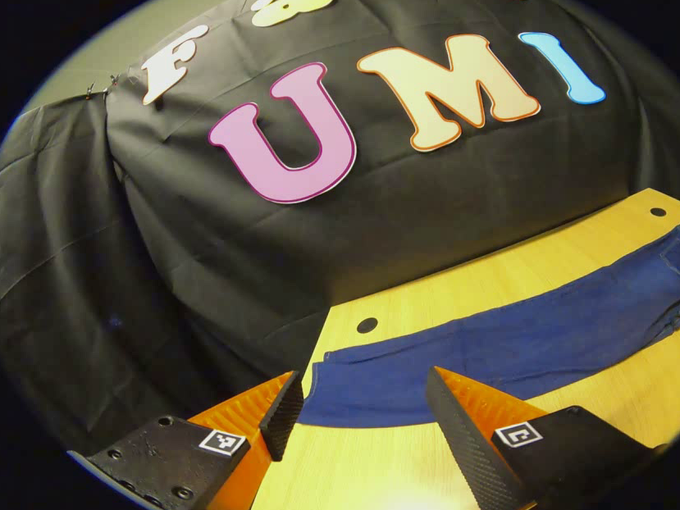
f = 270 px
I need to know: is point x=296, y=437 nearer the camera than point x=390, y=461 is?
no

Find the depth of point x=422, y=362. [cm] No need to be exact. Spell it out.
thirty-nine centimetres

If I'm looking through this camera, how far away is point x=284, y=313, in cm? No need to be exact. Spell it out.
seventy-four centimetres

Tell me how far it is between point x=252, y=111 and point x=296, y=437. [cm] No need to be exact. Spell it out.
seventy centimetres

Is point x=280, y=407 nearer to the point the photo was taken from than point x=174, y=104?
yes

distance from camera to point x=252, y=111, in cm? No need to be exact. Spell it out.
forty-four centimetres

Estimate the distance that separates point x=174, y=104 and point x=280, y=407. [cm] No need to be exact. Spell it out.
seventy-two centimetres

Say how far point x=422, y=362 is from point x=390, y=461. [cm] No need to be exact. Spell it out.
twenty centimetres

